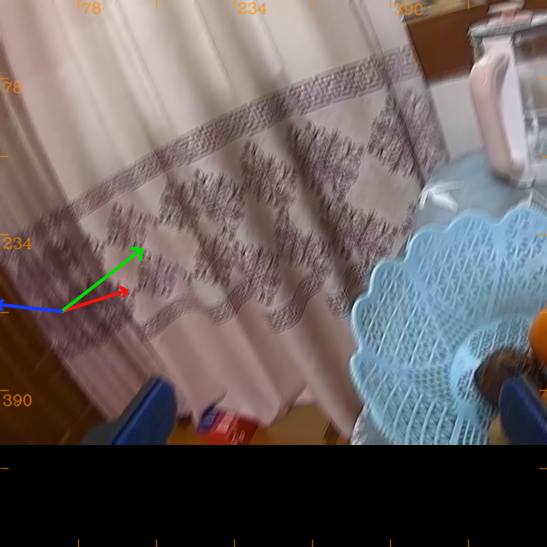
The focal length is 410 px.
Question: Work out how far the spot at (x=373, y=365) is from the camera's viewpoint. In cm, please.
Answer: 20 centimetres

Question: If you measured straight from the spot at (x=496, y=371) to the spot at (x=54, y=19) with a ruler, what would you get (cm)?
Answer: 111 centimetres

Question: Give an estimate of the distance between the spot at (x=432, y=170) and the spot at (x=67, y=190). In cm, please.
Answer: 90 centimetres

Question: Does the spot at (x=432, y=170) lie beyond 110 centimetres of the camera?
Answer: no

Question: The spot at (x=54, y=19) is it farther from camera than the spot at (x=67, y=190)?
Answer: no

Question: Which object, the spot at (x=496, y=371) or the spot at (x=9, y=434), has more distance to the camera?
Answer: the spot at (x=9, y=434)

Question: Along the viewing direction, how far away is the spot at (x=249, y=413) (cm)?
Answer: 118 centimetres

